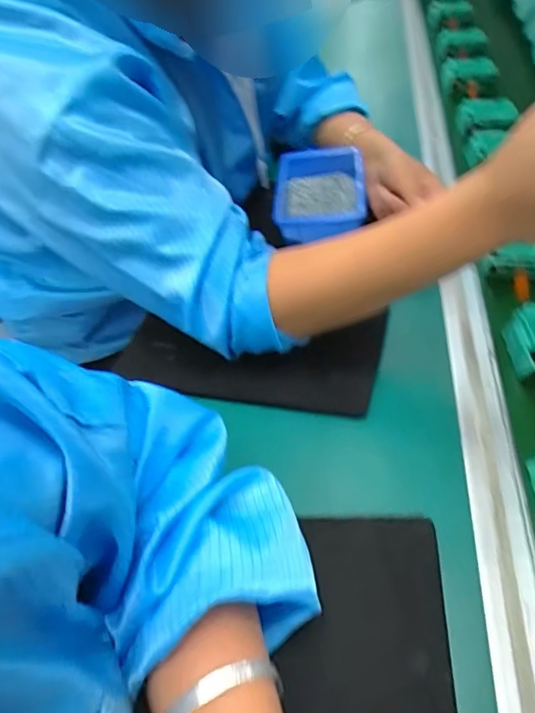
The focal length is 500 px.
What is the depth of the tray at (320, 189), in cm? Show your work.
Edges: (319, 148), (319, 241)
Actual size ~ 11.1 cm
Size in pixels = 241 - 148 = 93 px
Depth = focal length * actual size / size in pixels = 500 * 11.1 / 93 = 59.7 cm
